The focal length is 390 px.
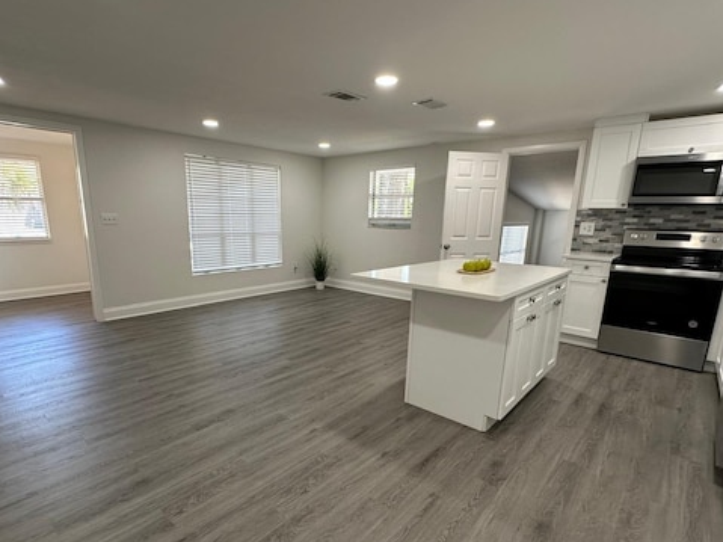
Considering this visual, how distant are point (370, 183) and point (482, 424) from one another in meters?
4.93

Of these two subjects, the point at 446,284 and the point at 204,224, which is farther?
the point at 204,224

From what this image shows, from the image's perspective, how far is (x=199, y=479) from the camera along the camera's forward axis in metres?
1.93

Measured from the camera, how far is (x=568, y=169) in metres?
6.39

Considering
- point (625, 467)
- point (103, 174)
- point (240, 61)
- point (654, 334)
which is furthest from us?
point (103, 174)

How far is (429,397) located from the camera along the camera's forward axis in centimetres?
275

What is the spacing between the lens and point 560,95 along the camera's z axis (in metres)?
3.53

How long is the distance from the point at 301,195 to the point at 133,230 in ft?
9.70

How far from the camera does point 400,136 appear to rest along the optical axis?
5376 mm

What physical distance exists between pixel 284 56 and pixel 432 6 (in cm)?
106

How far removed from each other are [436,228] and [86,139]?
4650 millimetres

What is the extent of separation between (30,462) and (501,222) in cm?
509

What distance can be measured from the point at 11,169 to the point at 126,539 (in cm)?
634

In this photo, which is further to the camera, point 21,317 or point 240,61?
point 21,317

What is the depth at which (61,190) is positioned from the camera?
6072 millimetres

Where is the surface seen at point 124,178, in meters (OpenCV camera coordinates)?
(-2.97, -1.12, 4.83)

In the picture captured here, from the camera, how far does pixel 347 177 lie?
7048 millimetres

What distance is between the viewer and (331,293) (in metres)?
6.89

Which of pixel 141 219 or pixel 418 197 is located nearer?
pixel 141 219

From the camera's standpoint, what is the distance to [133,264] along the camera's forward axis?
4966mm

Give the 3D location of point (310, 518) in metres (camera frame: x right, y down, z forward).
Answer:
(-0.24, 1.16, 1.71)

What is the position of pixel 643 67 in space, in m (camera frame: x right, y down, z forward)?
(1.87, -1.34, 2.89)

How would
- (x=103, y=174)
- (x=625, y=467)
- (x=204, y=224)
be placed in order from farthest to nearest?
(x=204, y=224) > (x=103, y=174) > (x=625, y=467)
